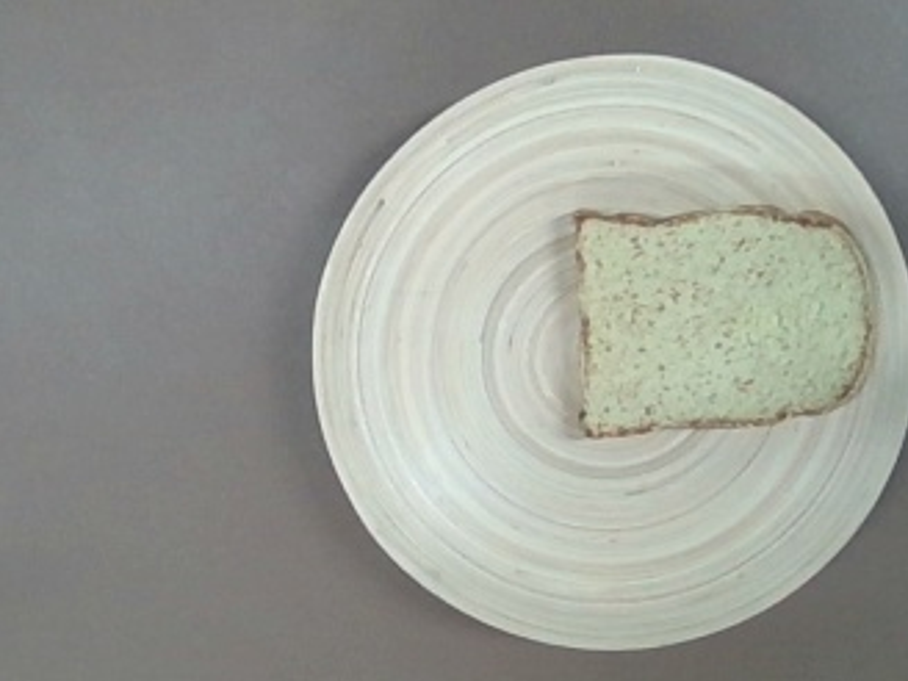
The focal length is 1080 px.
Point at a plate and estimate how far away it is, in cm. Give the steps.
Pixel: (571, 541)
Endpoints: (614, 56), (614, 649)
Apparent size = 649 − 56 = 593 px
Actual size ≈ 30.9 cm
Distance from the camera = focal length × actual size ÷ apparent size = 1080 × 30.9 ÷ 593 = 56.3 cm
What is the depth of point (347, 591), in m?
0.608
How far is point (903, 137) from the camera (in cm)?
56.2
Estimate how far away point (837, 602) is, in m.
0.596
